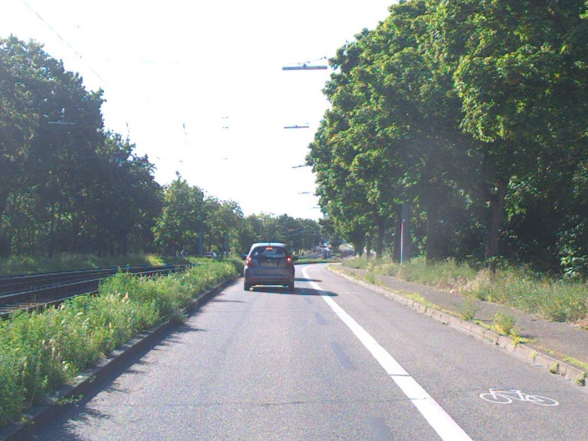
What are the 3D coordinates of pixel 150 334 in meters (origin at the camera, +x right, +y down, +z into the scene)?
(-2.17, 1.64, 13.30)

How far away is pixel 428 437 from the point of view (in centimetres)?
706

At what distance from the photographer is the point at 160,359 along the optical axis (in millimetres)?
11333

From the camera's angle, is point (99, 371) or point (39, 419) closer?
point (39, 419)

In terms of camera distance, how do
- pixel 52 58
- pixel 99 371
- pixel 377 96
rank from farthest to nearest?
pixel 52 58, pixel 377 96, pixel 99 371

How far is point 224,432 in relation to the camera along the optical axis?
7028 mm

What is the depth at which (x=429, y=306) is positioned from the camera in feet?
70.0

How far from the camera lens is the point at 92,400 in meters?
8.31

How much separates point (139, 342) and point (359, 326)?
211 inches

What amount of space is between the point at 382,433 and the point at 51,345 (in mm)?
3468

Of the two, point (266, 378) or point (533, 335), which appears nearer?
point (266, 378)

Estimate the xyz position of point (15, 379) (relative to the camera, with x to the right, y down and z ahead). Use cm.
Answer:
(-223, 122, 706)

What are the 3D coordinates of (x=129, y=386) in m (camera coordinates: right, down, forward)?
(-1.71, 1.64, 9.15)

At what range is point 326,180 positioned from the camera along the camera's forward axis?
62237 mm

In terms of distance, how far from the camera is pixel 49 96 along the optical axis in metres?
59.2

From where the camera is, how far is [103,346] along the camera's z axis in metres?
10.7

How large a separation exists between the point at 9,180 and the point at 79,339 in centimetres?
5080

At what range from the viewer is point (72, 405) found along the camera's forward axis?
26.3 feet

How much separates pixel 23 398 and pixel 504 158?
20.1m

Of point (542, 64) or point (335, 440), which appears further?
point (542, 64)

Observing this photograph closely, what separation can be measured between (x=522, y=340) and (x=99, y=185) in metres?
59.0

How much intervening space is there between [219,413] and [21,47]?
6490cm

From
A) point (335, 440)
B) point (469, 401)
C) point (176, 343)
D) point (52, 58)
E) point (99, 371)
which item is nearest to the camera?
point (335, 440)
